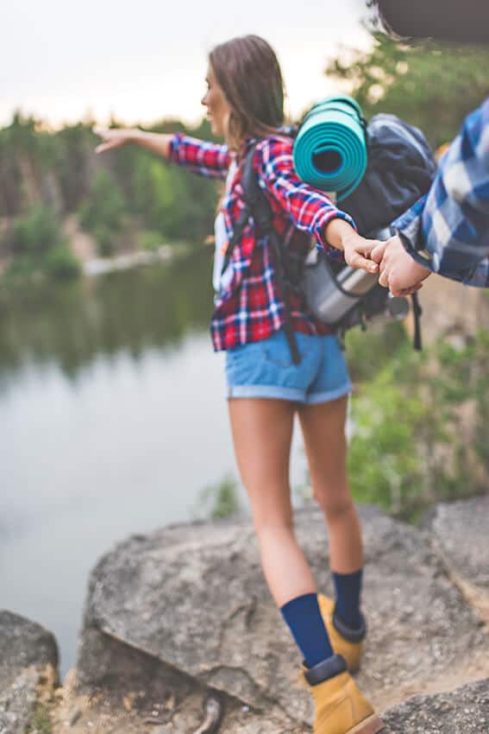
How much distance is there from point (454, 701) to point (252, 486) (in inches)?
26.5

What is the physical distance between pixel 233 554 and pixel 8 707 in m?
0.89

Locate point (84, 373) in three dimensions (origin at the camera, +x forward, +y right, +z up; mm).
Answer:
(11852, -2474, -100)

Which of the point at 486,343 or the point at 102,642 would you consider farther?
the point at 486,343

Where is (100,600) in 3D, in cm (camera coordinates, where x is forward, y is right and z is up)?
(241, -45, -73)

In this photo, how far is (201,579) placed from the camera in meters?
2.54

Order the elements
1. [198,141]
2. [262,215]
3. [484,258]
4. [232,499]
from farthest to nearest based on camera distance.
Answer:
1. [232,499]
2. [198,141]
3. [262,215]
4. [484,258]

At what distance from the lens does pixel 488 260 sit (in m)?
1.23

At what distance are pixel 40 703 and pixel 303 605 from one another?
2.85 feet

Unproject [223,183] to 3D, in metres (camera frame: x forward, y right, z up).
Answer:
(2.19, -0.06, 0.52)

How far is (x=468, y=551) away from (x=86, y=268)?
1098 inches

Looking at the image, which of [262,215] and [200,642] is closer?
[262,215]

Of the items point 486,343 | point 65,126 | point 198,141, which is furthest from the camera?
point 65,126

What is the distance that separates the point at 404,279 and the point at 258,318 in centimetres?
63

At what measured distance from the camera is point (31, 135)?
31156mm

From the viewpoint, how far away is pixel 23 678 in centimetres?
216

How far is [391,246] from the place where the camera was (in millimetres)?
1252

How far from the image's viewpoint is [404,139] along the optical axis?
1707 mm

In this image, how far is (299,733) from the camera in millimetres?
2008

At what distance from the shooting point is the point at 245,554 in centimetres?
268

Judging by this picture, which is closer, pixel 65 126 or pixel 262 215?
pixel 262 215

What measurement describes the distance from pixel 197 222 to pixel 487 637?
34.3 m

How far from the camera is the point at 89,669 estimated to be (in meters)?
2.26
